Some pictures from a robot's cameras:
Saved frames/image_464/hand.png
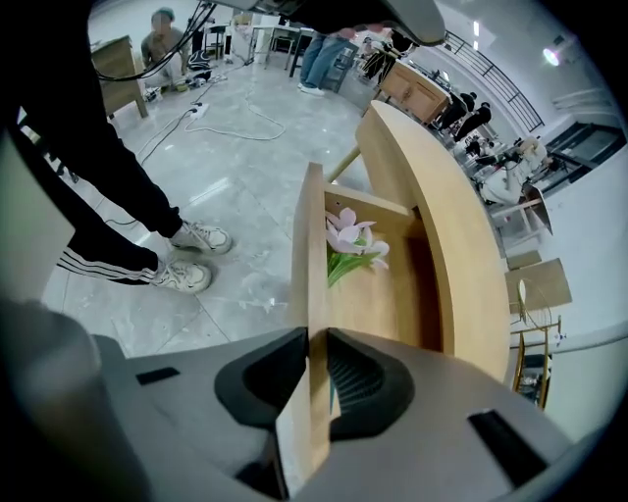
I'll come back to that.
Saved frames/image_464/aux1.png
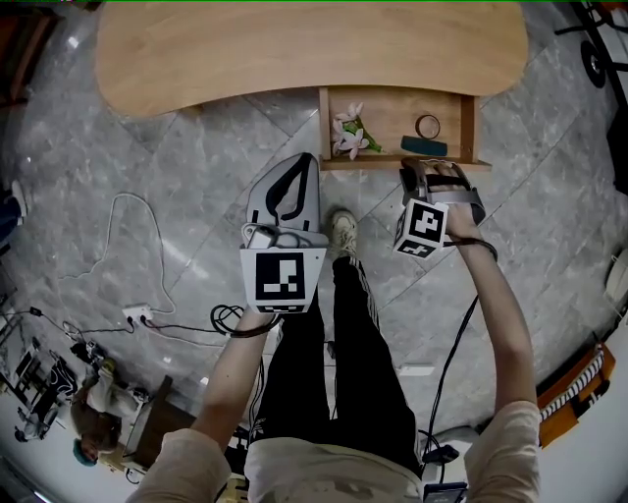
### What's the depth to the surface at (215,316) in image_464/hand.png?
42.7 cm

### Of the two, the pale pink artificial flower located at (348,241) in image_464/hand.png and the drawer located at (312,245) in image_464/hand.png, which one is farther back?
The pale pink artificial flower

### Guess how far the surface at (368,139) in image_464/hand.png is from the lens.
36.1 cm

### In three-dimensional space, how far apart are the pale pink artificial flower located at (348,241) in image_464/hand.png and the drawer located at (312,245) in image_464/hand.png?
5.4 cm

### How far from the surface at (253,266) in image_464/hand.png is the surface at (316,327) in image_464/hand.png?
47.6 cm

